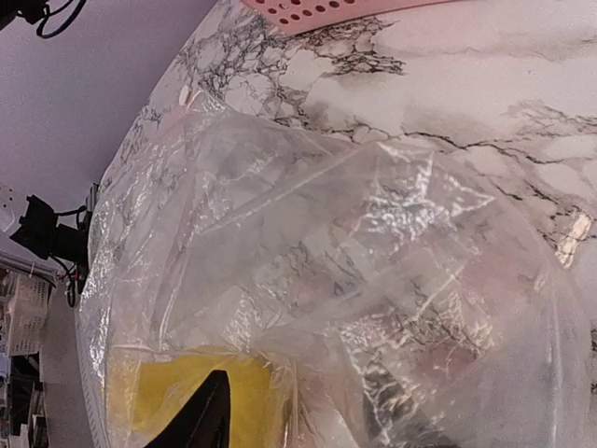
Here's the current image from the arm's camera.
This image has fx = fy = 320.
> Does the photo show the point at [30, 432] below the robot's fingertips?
yes
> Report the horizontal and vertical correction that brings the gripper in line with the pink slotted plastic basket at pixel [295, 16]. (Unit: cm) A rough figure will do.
right 0 centimetres and up 14 centimetres
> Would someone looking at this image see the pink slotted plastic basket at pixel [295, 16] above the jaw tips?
yes
